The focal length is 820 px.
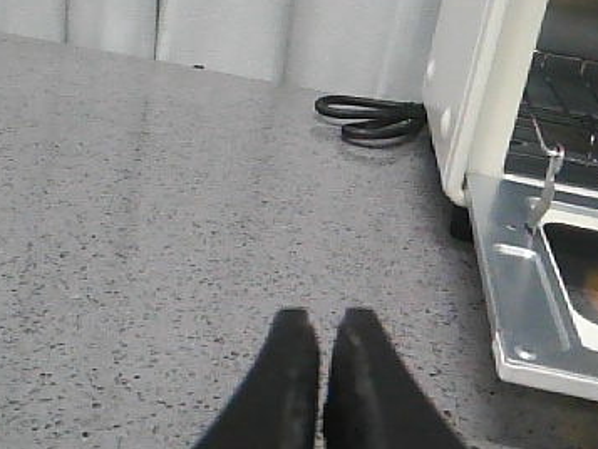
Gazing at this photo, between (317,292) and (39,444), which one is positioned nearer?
(39,444)

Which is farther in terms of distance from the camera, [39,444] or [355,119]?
[355,119]

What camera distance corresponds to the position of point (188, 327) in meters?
0.322

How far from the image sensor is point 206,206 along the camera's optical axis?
0.425m

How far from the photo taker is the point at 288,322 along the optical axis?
10.6 cm

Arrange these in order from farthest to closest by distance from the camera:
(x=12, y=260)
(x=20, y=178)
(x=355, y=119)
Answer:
(x=355, y=119) > (x=20, y=178) > (x=12, y=260)

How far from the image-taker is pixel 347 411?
0.292 ft

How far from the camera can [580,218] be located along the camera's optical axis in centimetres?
38.4

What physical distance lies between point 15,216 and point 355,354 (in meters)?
0.314

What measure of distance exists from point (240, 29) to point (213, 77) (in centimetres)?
4.7

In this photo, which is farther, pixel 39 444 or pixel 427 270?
pixel 427 270

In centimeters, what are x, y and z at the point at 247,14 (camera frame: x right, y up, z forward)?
(-4.2, 16.9, 65.1)

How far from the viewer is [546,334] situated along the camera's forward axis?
287mm

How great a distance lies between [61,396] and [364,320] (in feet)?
0.629

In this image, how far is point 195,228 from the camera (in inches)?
15.78

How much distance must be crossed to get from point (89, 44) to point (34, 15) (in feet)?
0.156

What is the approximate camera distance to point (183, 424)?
27.2 cm

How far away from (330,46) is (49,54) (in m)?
0.222

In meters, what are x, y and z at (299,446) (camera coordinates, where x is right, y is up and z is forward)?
(0.000, -0.021, 0.080)

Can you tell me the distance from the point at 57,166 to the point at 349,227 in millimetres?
156

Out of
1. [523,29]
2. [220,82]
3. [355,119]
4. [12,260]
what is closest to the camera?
[12,260]

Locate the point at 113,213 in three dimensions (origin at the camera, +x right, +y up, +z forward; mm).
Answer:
(-89, 6, 401)

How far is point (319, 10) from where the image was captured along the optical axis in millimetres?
663
